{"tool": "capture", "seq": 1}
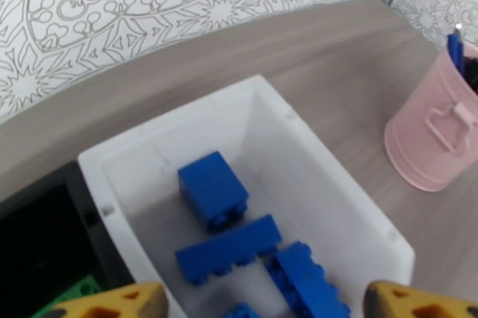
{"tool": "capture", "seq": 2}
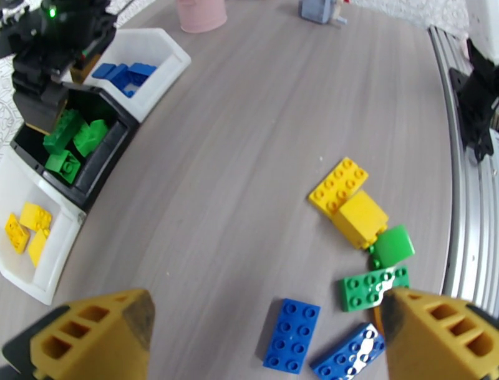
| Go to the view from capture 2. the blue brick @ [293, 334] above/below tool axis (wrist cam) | 10.8 cm down. |
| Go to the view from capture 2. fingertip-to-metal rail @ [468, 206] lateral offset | 25.8 cm to the right. |
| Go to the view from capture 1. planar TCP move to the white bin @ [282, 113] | 1.1 cm to the right; 2.1 cm up. |
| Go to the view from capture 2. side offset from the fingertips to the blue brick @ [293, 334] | 2.3 cm to the right. |
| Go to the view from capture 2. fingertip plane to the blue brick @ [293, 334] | 4.7 cm. |
